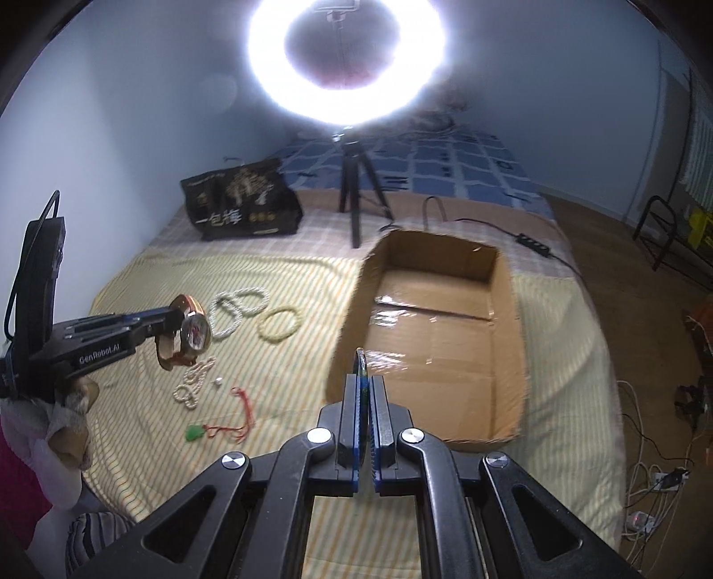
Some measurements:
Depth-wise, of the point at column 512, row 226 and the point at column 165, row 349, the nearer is the point at column 165, row 349.
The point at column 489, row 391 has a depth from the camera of 10.4 inches.
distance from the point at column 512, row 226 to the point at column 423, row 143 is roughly 26.8 inches
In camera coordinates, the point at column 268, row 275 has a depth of 16.4 inches.
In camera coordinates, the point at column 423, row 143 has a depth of 37.1 inches.
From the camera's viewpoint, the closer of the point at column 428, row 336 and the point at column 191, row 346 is the point at column 191, row 346.
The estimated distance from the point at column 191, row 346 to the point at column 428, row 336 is 9.9 inches.
